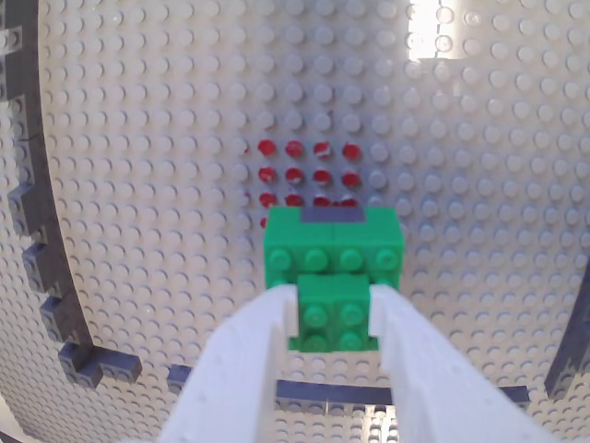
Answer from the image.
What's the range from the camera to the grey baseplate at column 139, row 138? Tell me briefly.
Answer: Approximately 15.2 cm.
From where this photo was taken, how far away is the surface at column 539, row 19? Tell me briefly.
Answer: Around 12.2 cm.
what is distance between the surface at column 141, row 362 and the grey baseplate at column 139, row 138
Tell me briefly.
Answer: They're about 10.4 cm apart.
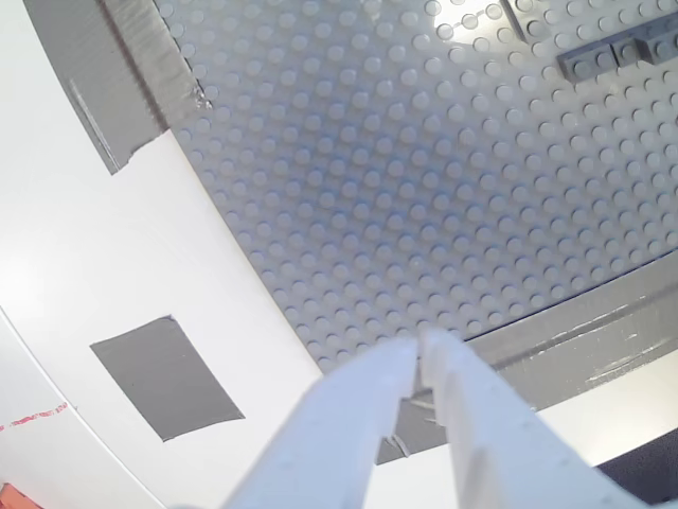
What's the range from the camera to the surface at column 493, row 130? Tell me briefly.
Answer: Approximately 17.3 cm.
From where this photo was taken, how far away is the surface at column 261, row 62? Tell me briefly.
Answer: Around 16.8 cm.
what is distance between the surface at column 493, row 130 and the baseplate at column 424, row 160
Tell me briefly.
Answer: They're about 2.3 cm apart.
